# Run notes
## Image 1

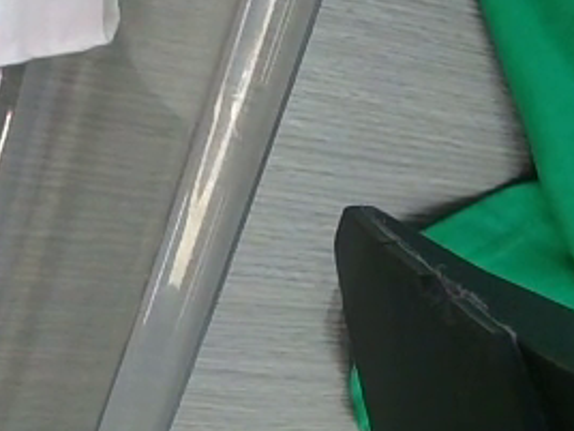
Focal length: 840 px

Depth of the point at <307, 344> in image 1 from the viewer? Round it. Depth: 33 cm.
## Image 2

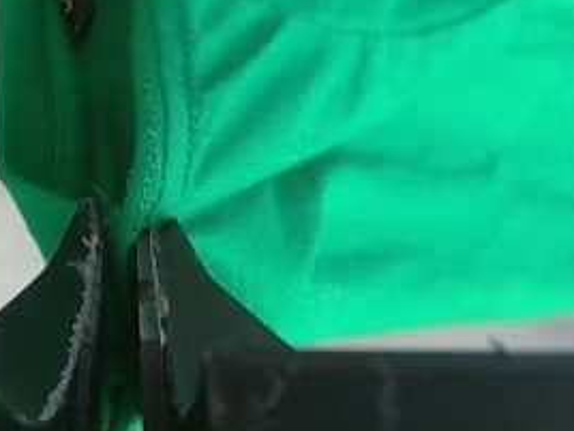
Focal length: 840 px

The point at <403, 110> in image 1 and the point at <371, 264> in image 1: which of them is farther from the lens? It's the point at <403, 110> in image 1.
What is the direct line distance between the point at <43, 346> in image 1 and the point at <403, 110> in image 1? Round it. Just about 15 cm.
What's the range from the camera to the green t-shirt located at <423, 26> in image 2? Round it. It's 29 cm away.
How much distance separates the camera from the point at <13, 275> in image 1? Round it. I'd estimate 27 cm.
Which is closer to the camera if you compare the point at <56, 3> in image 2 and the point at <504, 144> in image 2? The point at <56, 3> in image 2 is nearer.
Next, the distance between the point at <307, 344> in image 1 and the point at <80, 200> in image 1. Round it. My estimate is 11 cm.
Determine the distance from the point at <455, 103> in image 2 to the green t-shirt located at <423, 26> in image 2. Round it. I'd say 5 cm.
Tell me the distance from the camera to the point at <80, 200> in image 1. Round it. It's about 27 cm away.
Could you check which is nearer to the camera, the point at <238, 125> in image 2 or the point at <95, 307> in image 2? Going with the point at <95, 307> in image 2.
